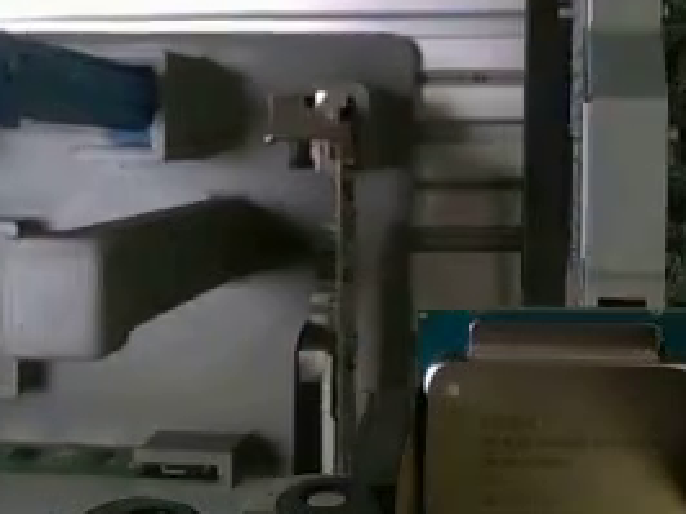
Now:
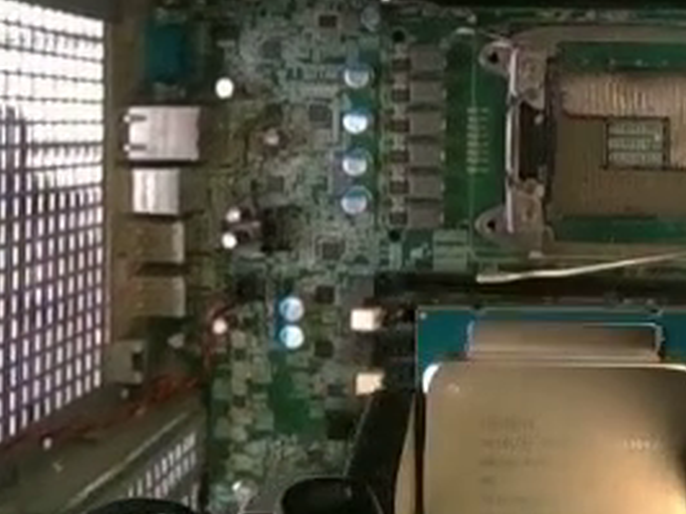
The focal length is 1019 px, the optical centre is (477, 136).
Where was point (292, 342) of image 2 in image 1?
out of view
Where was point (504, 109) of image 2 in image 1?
out of view
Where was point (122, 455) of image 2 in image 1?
hidden
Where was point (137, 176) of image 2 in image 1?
hidden
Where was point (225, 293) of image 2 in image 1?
hidden
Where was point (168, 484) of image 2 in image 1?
hidden
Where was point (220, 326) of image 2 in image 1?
hidden
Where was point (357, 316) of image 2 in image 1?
out of view
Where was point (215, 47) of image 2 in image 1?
out of view
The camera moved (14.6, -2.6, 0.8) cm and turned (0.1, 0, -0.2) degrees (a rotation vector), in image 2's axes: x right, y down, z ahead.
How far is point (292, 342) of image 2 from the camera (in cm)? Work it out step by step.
Same point in image 1: out of view, so can't triangulate
Estimated depth ≈ 33.6 cm
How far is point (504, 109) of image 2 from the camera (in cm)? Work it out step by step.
Same point in image 1: out of view, so can't triangulate
Estimated depth ≈ 34.0 cm
